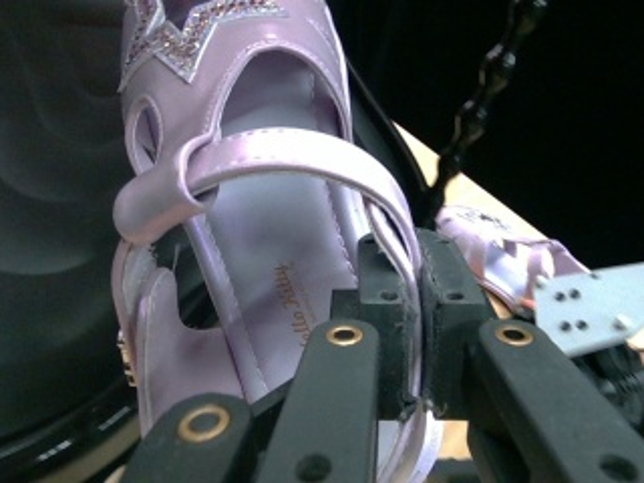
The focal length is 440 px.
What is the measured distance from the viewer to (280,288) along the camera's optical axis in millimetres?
128

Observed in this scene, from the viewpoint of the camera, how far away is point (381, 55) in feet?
3.328

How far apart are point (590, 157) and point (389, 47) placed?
500mm

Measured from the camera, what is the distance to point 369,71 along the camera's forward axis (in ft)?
3.461

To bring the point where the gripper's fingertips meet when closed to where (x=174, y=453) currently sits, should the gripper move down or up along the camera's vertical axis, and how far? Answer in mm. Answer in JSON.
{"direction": "down", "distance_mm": 18}

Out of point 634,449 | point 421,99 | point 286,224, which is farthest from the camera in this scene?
point 421,99

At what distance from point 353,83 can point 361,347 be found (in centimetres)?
23.9

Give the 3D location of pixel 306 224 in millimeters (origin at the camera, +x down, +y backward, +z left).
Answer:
(-5, -128, 4)

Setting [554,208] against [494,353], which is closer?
[494,353]

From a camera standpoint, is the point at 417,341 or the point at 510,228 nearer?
the point at 417,341

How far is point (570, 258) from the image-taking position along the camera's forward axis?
0.351 m

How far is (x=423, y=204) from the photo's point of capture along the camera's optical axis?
10.22 inches

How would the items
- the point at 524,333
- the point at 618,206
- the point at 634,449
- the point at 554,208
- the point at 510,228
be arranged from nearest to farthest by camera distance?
the point at 634,449 < the point at 524,333 < the point at 510,228 < the point at 618,206 < the point at 554,208

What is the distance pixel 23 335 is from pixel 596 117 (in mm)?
930

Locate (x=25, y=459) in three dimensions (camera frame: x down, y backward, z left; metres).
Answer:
(0.067, -0.140, 0.090)

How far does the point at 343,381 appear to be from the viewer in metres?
0.062

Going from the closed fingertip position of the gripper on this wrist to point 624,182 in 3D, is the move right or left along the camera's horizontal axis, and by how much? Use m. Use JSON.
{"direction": "right", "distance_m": 0.573}

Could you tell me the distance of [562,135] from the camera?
2.782 feet

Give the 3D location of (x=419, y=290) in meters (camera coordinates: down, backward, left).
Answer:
(0.011, -0.092, -0.021)

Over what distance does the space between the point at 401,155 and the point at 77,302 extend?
0.190m

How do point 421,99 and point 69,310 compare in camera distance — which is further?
point 421,99

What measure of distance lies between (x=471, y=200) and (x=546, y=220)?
548 mm

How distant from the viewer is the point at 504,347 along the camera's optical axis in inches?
2.65

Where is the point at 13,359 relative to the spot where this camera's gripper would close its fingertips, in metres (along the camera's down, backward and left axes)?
(0.035, -0.054, 0.130)

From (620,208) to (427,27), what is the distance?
548 mm

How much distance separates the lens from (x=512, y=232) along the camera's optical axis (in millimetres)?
382

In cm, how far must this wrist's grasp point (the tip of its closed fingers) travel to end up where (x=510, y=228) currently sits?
31.4
